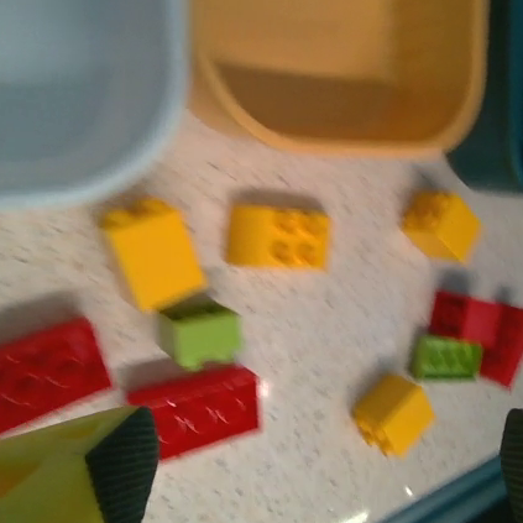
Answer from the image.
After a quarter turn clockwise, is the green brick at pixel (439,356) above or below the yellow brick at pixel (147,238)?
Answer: below
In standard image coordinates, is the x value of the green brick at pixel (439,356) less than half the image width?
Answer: no
